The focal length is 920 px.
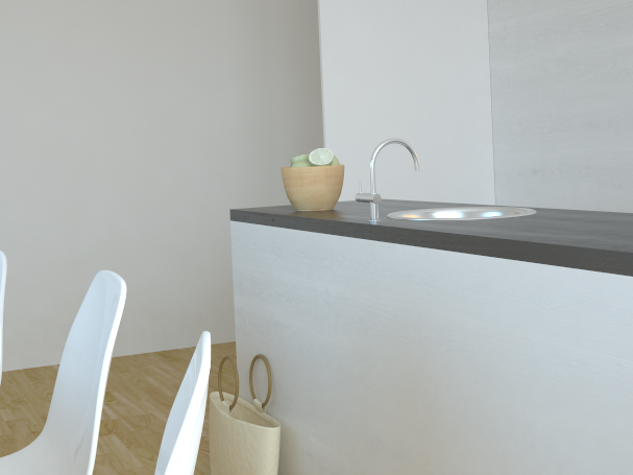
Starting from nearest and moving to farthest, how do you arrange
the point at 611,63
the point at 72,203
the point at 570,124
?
the point at 611,63 < the point at 570,124 < the point at 72,203

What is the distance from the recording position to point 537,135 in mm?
4464

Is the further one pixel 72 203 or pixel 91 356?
pixel 72 203

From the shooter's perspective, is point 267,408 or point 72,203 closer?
point 267,408

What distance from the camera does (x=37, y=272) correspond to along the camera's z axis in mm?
5102

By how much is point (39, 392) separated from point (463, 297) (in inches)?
124

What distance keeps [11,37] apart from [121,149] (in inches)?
34.5

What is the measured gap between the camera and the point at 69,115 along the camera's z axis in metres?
5.12

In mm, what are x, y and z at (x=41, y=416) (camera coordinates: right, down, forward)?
(-1243, 804, 4167)

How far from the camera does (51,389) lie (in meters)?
4.63

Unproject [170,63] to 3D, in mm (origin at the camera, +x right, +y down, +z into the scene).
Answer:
(-863, -1030, 5365)

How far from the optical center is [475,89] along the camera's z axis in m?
4.70

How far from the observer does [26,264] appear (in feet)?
16.6

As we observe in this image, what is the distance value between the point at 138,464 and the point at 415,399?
1623 millimetres

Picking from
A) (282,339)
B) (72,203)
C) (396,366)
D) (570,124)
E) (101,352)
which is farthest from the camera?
(72,203)

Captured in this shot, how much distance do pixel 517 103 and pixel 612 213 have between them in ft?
7.48

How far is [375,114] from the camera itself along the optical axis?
175 inches

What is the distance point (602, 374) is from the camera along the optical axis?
1.67m

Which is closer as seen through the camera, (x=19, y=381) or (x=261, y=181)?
(x=19, y=381)

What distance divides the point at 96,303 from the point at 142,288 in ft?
11.1

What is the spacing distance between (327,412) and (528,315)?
96 cm

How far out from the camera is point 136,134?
209 inches

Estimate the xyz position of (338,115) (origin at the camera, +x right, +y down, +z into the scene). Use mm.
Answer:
(103, -579, 4363)
